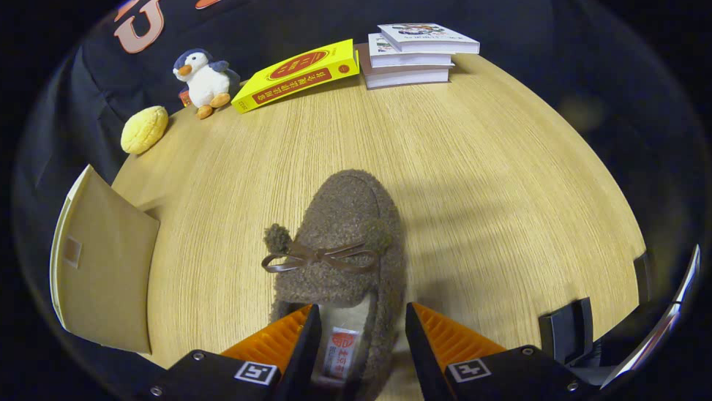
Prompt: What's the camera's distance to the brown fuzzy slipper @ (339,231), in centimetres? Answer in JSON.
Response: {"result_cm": 15.9}

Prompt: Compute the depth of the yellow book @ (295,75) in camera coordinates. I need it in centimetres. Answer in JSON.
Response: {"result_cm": 36.7}

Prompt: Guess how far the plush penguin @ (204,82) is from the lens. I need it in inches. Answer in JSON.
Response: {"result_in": 16.9}

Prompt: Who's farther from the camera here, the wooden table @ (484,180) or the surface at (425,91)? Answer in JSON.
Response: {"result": "surface at (425,91)"}

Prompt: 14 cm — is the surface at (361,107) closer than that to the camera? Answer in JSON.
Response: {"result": false}

